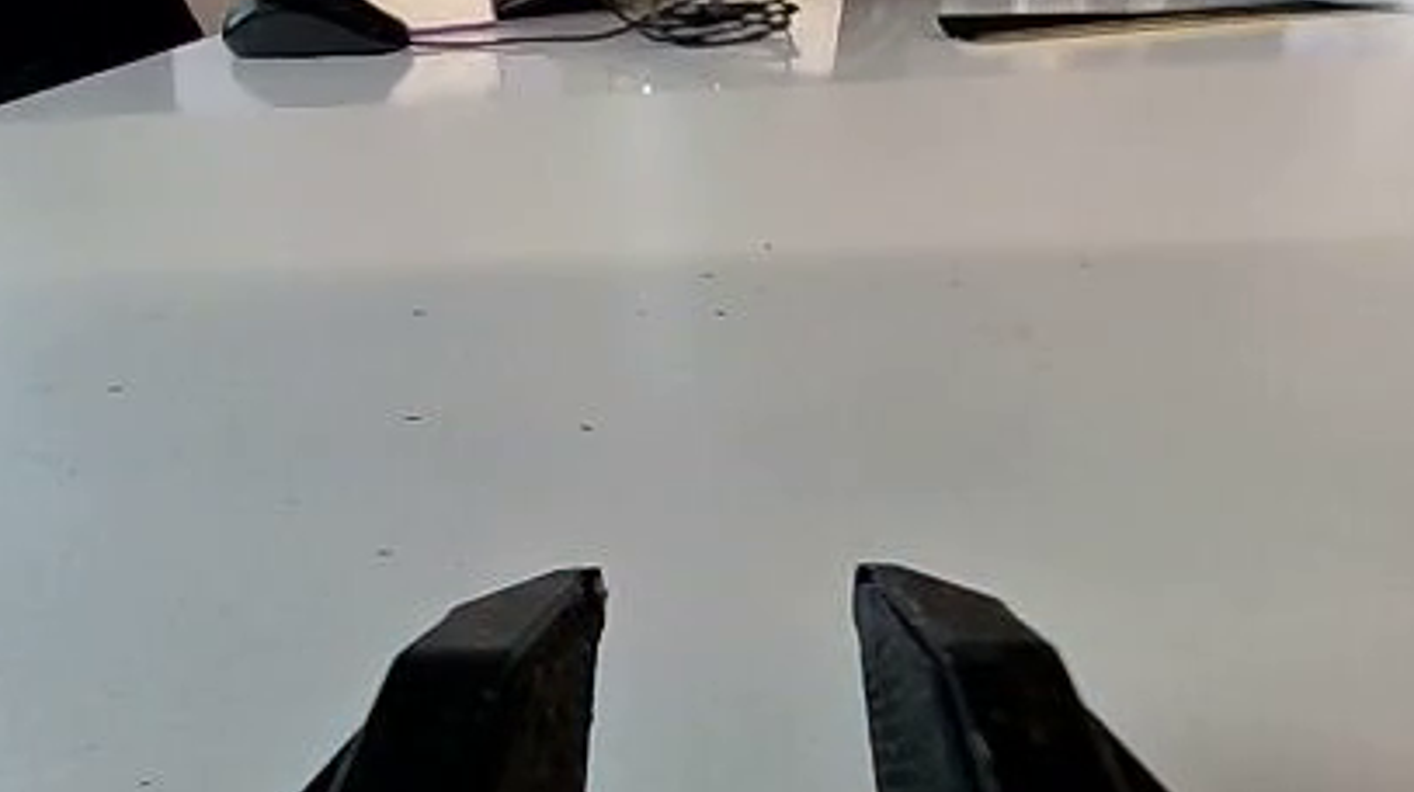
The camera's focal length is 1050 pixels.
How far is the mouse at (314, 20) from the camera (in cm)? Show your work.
Physical span ≈ 11.1 cm
Edge pixels: (224, 20), (401, 20)
Apparent span = 401 - 224 = 177 px
Depth = focal length · physical span / apparent span = 1050 · 11.1 / 177 = 65.8 cm
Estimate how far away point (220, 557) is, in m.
0.179
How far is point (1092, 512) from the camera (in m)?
0.179
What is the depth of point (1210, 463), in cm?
19.0
